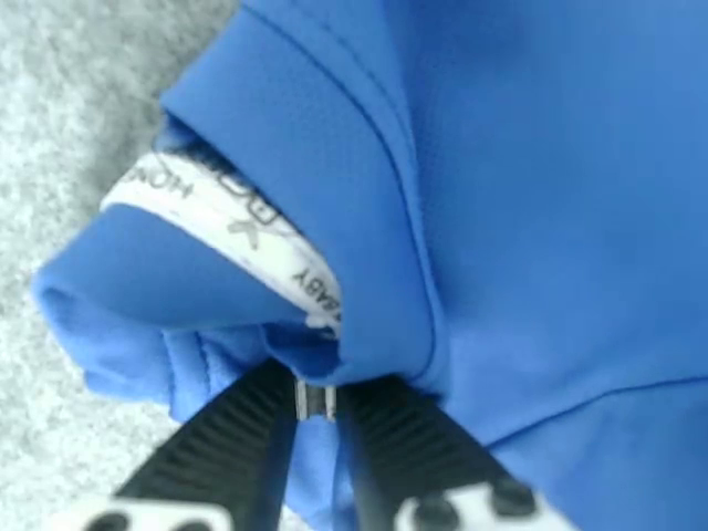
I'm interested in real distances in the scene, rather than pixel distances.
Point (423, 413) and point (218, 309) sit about 5cm from each other.
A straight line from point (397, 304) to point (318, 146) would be 4cm long.
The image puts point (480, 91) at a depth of 9cm.
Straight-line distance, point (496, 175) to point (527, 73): 2cm.
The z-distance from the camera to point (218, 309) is 9cm.
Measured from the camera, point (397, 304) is 10cm away.
